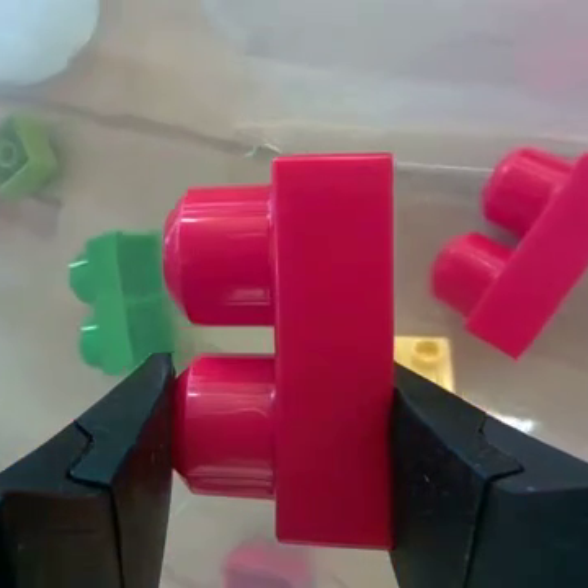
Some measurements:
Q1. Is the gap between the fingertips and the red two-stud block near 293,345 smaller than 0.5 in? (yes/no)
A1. No

